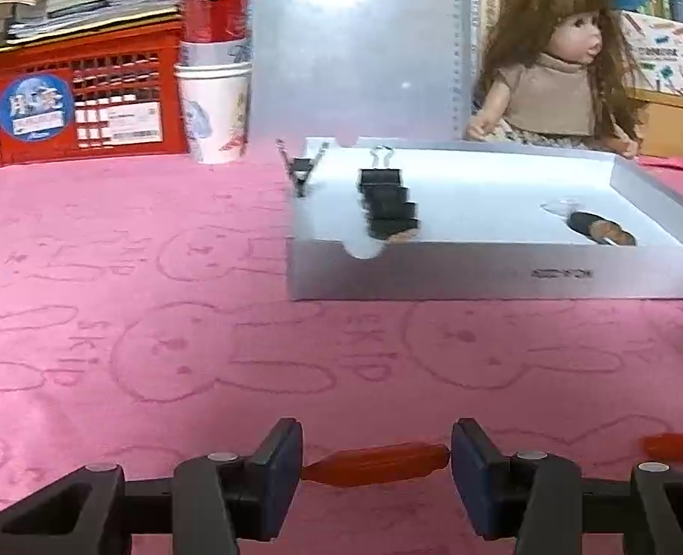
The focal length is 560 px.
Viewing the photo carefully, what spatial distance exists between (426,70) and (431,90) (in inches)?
0.85

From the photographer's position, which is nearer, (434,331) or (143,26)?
(434,331)

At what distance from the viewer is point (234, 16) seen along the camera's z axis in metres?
0.467

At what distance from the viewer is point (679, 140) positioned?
0.598 metres

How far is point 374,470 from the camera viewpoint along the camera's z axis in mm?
160

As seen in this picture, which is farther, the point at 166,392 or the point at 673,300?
the point at 673,300

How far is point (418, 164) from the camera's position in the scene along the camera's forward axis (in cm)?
47.9

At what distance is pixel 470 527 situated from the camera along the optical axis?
0.165 meters

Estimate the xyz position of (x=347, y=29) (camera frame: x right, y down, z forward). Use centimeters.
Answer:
(0.3, -24.7, 51.8)

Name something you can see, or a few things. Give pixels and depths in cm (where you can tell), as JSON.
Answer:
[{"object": "pink cloth", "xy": [85, 305], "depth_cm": 28.3}, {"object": "white box", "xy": [518, 275], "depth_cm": 28.6}, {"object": "clear clipboard", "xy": [362, 13]}]

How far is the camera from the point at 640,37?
556mm

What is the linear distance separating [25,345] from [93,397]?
6.4cm

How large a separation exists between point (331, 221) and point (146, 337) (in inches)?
6.42

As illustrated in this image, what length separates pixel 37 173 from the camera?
520mm

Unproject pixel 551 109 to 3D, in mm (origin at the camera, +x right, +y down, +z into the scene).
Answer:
(210, -173, 522)

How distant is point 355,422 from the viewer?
212 millimetres

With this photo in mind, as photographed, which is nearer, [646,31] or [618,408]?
[618,408]

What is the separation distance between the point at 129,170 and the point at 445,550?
1.523ft
